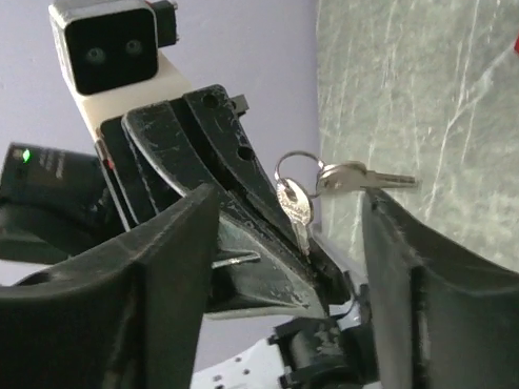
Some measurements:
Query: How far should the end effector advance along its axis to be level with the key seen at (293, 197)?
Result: 0.6 centimeters.
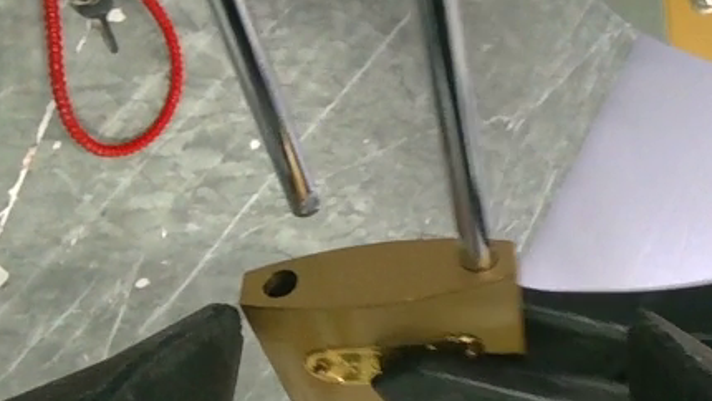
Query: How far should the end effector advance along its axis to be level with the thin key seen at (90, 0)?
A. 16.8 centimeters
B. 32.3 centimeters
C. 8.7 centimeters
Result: A. 16.8 centimeters
